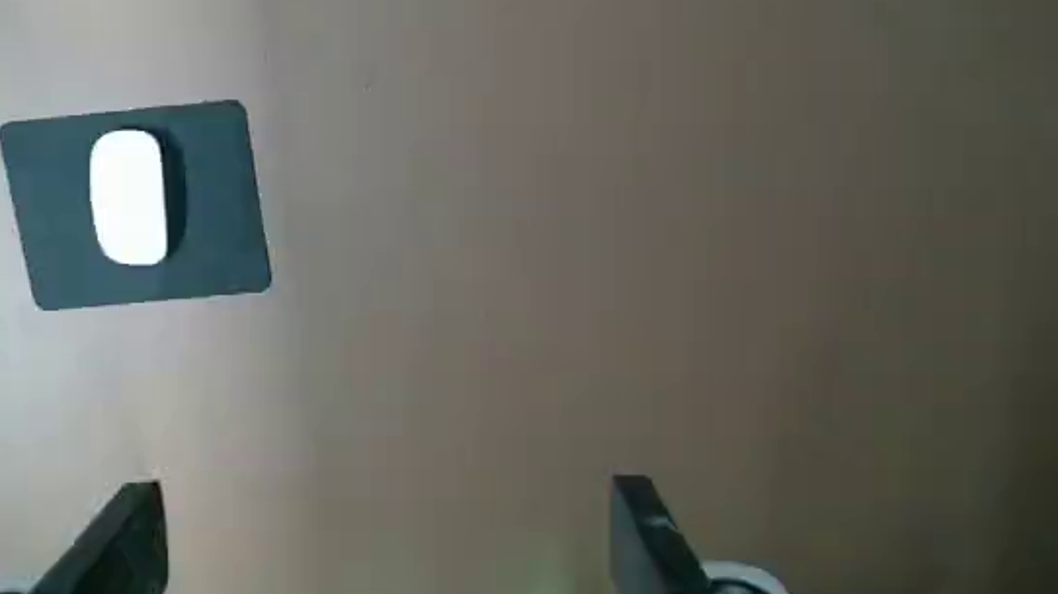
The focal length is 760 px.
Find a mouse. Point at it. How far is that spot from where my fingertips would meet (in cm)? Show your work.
Where the fingertips would meet: pixel (394, 485), depth ≈ 15.6 cm
Mouse: pixel (127, 159), depth ≈ 61.1 cm
Forward = object depth - fingertip depth = 61.1 - 15.6 = 45.5 cm
Right of the fingertips ≈ -24.1 cm
Down from the fingertips ≈ -10.4 cm
Straight-line distance = sqrt(forward^2 + right^2 + down^2) = sqrt(45.5^2 + (-24.1)^2 + (-10.4)^2) = 52.5 cm
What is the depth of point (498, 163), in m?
0.628
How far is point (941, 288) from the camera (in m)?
0.649
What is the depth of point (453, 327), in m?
0.659
